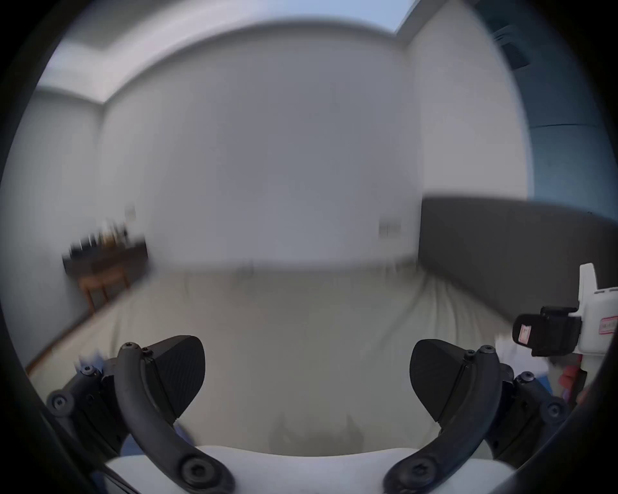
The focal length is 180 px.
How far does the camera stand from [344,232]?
48.75 inches

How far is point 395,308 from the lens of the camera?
73.5 centimetres

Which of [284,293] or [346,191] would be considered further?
[346,191]

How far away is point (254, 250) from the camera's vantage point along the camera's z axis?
1260 mm

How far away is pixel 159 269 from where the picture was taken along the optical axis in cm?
129.0

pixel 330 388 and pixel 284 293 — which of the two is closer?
pixel 330 388

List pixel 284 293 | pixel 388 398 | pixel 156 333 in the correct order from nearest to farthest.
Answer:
pixel 388 398
pixel 156 333
pixel 284 293

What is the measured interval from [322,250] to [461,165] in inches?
41.61

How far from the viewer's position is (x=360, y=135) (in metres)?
1.061

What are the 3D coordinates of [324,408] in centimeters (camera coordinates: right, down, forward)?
(3.7, 39.6, 33.5)

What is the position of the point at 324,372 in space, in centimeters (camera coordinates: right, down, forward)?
(4.5, 36.2, 45.4)

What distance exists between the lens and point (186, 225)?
3.950 feet

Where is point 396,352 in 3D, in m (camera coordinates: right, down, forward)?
(0.284, 0.342, 0.496)

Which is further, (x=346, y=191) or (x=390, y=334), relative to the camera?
(x=346, y=191)

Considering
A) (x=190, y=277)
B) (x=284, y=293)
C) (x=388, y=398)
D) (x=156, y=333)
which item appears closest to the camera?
(x=388, y=398)

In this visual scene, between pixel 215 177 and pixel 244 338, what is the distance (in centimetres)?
106.6

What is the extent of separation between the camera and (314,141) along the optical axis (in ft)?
3.523

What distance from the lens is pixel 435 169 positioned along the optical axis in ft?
3.207

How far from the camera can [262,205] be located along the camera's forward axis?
1183 mm

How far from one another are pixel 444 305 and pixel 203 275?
4.792 feet

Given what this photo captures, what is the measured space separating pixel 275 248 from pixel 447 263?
112.7 centimetres

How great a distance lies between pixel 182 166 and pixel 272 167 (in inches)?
28.12

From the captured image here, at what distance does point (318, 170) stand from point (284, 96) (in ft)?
1.980
